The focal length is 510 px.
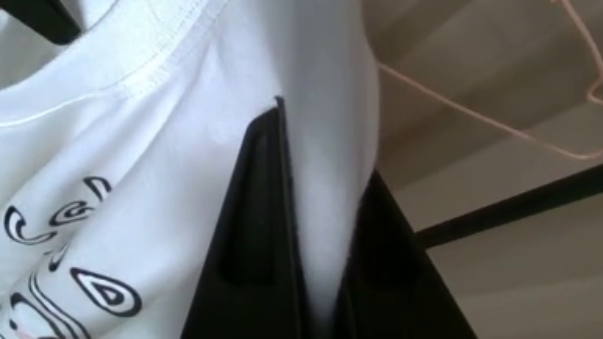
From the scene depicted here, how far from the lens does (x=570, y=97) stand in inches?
29.20

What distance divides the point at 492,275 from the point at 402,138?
0.30 meters

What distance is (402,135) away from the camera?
3.175ft

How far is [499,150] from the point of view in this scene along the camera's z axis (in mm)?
842

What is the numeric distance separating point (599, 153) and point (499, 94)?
0.16 meters

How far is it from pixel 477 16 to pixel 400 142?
27.9 centimetres

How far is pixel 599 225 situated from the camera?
789mm

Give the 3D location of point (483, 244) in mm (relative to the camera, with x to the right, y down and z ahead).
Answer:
(329, 135, 945)

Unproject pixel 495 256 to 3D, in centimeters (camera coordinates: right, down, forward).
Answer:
(35.0, 15.7, 94.2)

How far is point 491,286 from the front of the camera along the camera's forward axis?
3.213ft

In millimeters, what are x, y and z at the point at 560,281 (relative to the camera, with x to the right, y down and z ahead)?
(430, 187, 877)

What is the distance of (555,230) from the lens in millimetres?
842

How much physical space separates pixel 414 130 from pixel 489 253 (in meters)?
0.26

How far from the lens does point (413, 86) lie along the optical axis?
90.9 cm

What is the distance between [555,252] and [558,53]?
330mm

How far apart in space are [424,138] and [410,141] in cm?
3.2

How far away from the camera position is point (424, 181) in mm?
975

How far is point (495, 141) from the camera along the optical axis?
2.762ft
